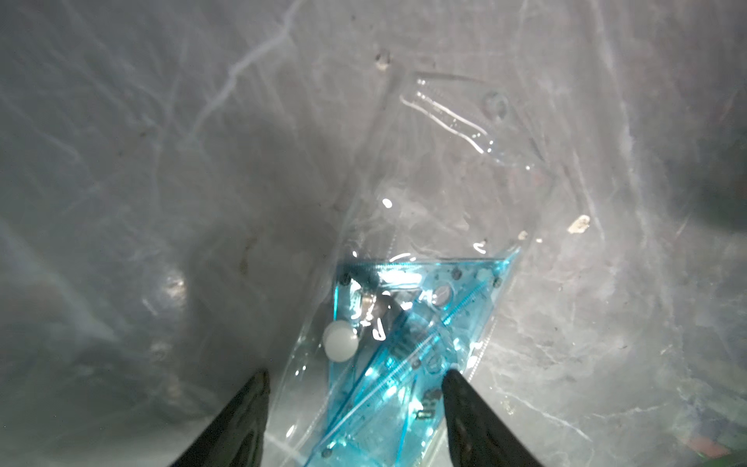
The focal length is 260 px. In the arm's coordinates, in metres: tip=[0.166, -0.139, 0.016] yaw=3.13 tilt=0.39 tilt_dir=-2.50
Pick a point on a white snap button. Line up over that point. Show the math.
White snap button: pixel (341, 341)
Where the gripper would land: (354, 366)
Gap right in the image ~ -0.005 m
Gap up in the image ~ 0.013 m
Image right, in the arm's axes = (cos(yaw), sin(yaw)) = (cos(3.13), sin(3.13)) = (-1.000, 0.012)
Image up, in the arm's axes = (-sin(yaw), cos(yaw)) = (-0.012, -1.000)
Move = gap right * image right + gap up * image up = -0.005 * (-1.000, 0.012) + 0.013 * (-0.012, -1.000) = (0.005, -0.013) m
Goal = tip + move = (0.166, -0.139) + (0.005, -0.013) = (0.171, -0.152) m
Distance to move = sqrt(0.005**2 + (-0.013)**2) = 0.014 m
Lined up before moving (within 0.02 m)? 0.014 < 0.02, so yes
